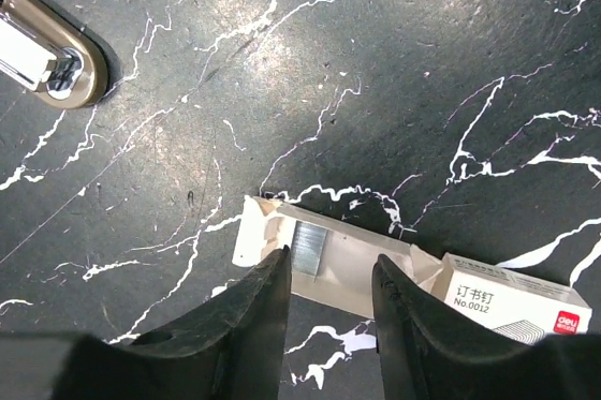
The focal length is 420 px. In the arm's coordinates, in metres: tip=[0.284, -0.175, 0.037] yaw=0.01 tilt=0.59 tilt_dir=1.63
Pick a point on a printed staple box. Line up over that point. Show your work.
Printed staple box: pixel (526, 308)
Spot straight below the gripper: (332, 250)
Offset right in the picture ≈ 0.072 m
Offset up in the picture ≈ -0.017 m
Picture right, in the arm's axes = (cos(yaw), sin(yaw)) = (cos(0.01), sin(0.01)) = (1.000, 0.010)
Picture up, in the arm's axes = (-sin(yaw), cos(yaw)) = (-0.010, 1.000)
Move = offset right × picture right + offset up × picture up = 0.072 × (1.000, 0.010) + (-0.017) × (-0.010, 1.000) = (0.072, -0.016) m
Goal = tip + move = (0.284, -0.175) + (0.072, -0.016) = (0.356, -0.191) m
Distance to move = √(0.072² + (-0.016)²) = 0.074 m
Lined up before the move (within 0.02 m)? 0.074 ≥ 0.02, so no
